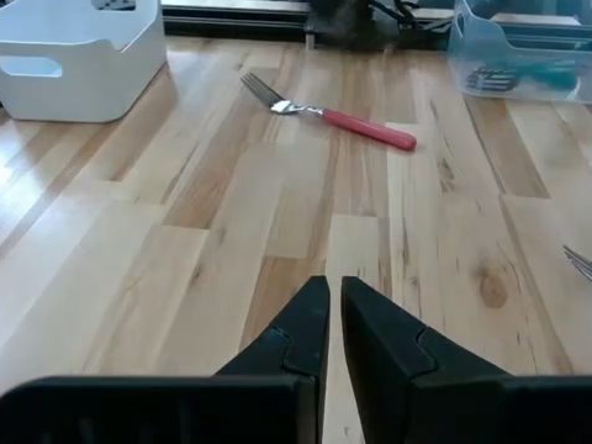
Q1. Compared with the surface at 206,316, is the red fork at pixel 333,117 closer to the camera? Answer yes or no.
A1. no

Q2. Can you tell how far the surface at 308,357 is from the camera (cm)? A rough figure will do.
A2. 6 cm

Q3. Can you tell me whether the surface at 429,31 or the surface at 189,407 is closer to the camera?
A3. the surface at 189,407

